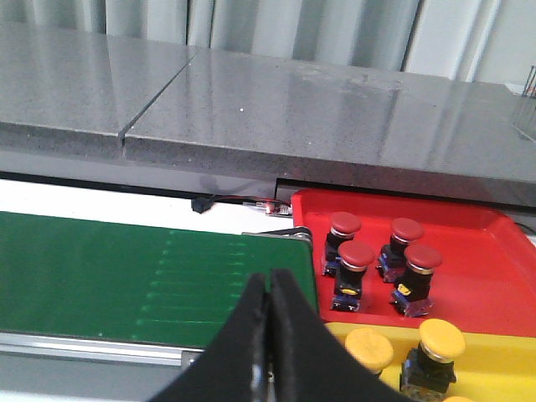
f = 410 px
Of the two upright gridlines in a rule-of-thirds overlay, which one, left or right, is closer to the red button at column 406, row 229?
Answer: right
If you stood behind the camera looking the way it points, which hand would be on the side of the red button at column 406, row 229: left or right?
Answer: right
